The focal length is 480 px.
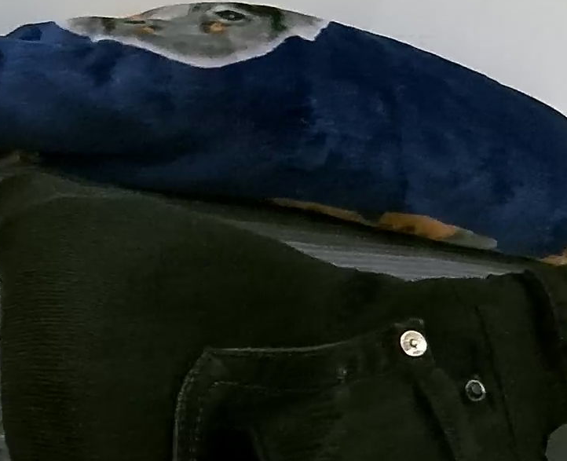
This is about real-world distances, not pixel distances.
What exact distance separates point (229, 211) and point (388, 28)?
193 mm

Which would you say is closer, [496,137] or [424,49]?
[496,137]

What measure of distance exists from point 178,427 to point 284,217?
7.72 inches

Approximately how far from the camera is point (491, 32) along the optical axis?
35.8 centimetres

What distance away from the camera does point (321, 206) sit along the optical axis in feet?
0.92

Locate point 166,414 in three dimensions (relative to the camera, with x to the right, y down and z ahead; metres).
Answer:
(-0.026, 0.042, 0.103)

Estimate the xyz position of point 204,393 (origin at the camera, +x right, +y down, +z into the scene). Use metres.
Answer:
(-0.018, 0.040, 0.112)

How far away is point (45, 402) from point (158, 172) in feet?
0.54

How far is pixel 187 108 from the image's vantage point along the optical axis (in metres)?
0.22

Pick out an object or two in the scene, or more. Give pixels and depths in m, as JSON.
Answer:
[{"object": "rolled blue plush blanket", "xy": [244, 129], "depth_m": 0.236}]

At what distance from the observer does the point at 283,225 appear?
11.09 inches

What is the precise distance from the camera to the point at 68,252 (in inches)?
4.54

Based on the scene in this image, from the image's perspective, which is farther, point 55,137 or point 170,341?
point 55,137

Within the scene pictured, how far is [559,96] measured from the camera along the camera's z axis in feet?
1.34

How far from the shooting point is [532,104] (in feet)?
1.14

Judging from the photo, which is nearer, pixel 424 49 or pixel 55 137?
pixel 55 137

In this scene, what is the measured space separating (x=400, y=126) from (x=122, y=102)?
14.9 centimetres

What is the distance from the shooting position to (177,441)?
0.10 m
